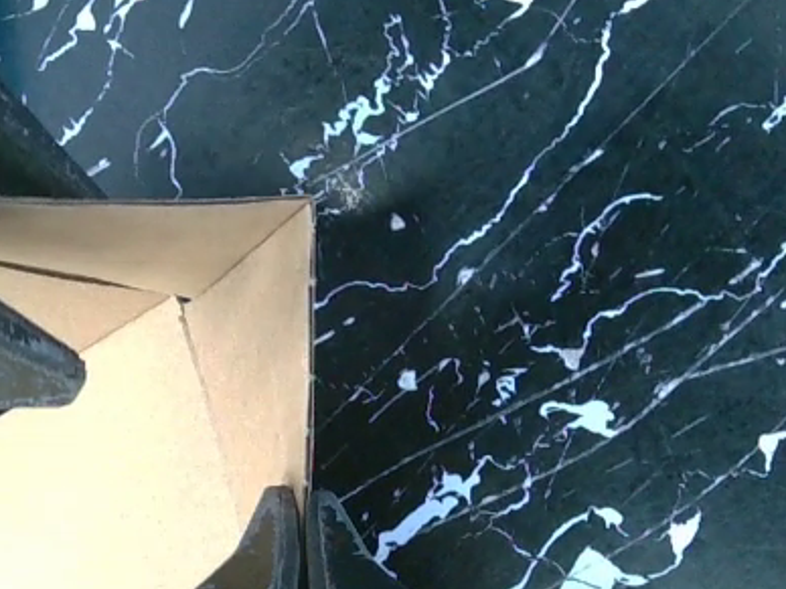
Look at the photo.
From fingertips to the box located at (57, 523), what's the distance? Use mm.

142

